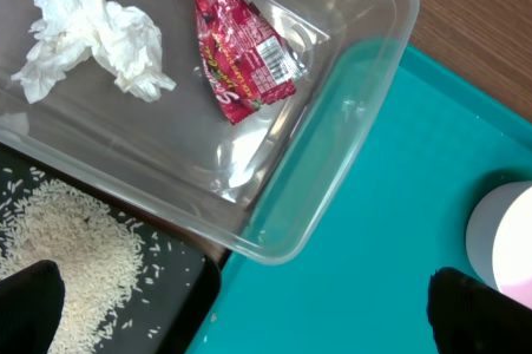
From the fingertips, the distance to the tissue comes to 20.9 centimeters.
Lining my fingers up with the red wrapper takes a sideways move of 0.4 centimeters right.
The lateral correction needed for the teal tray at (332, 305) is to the right.
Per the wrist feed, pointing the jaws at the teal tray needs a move down.
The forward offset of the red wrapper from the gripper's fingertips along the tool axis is 21.1 centimeters.
